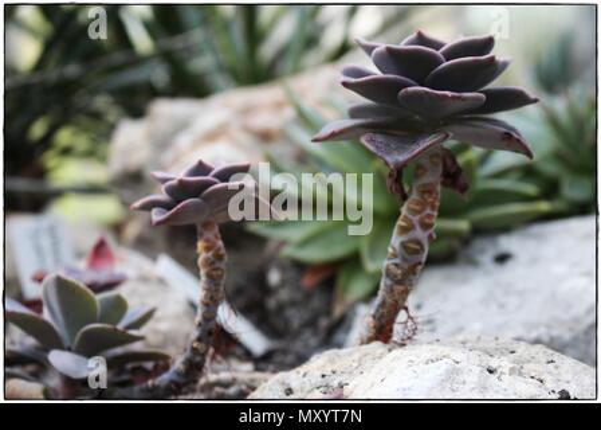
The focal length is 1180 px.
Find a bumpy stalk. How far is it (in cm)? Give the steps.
Location: (407, 247)
Edges: (374, 340), (439, 149)
Apparent size = sqrt((439 - 374)^2 + (340 - 149)^2) = 202 px
Real size: about 10.6 cm
Distance from the camera = focal length * real size / apparent size = 1180 * 10.6 / 202 = 61.9 cm
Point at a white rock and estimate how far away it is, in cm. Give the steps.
Location: (435, 374)
Edges: (252, 393), (593, 371)
Apparent size = sqrt((593 - 252)^2 + (393 - 371)^2) = 342 px
Real size: about 17.7 cm
Distance from the camera = focal length * real size / apparent size = 1180 * 17.7 / 342 = 61.1 cm
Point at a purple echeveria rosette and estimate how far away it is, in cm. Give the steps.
Location: (429, 98)
Edges: (314, 139), (531, 96)
Apparent size = sqrt((531 - 314)^2 + (139 - 96)^2) = 221 px
Real size: about 11.2 cm
Distance from the camera = focal length * real size / apparent size = 1180 * 11.2 / 221 = 59.8 cm
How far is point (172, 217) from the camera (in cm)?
60.5
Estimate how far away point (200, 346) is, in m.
0.669
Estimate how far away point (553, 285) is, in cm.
80.3
